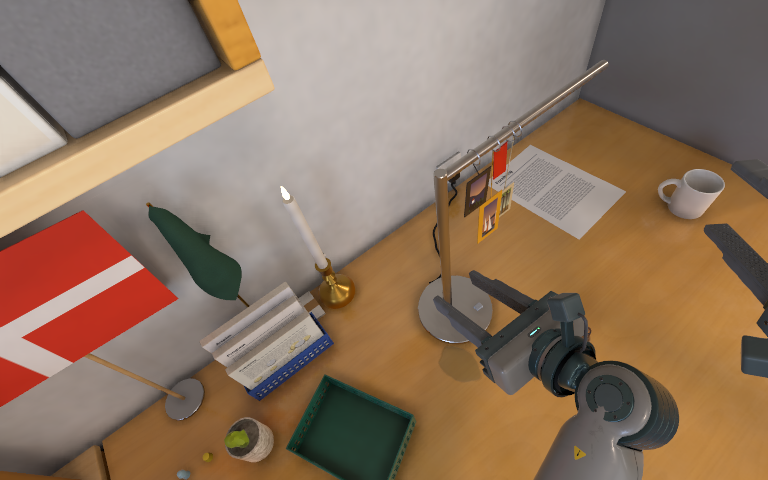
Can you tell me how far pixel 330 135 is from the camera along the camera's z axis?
74.7 centimetres

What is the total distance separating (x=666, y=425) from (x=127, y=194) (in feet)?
2.35

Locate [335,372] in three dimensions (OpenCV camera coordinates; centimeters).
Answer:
(-10.8, 29.4, 85.6)

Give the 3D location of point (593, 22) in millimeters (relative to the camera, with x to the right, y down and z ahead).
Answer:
(580, -602, 1068)

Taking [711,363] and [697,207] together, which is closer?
[711,363]

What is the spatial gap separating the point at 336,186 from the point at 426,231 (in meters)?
0.31

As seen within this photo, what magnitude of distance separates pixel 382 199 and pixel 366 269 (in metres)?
0.19

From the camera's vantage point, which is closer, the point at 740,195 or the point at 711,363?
the point at 711,363

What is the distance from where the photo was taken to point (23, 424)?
28.02 inches

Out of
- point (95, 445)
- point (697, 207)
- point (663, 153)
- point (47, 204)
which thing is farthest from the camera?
point (663, 153)

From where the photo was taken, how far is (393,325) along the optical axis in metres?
0.90

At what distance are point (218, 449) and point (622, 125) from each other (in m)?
1.36

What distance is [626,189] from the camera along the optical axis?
1.02 meters

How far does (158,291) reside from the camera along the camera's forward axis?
25.13 inches

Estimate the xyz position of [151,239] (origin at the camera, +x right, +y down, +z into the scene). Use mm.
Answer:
(-390, -1, 648)

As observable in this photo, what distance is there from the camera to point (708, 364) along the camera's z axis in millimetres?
749

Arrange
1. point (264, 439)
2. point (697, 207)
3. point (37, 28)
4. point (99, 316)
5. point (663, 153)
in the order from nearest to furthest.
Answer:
point (37, 28)
point (99, 316)
point (264, 439)
point (697, 207)
point (663, 153)

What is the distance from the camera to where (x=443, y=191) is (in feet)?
1.80

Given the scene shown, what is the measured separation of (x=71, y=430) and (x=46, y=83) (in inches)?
35.89

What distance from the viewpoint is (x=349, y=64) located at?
0.68m

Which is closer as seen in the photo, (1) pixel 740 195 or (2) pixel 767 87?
(2) pixel 767 87

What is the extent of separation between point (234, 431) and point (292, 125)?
56.7 centimetres

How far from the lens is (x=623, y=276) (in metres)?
0.88
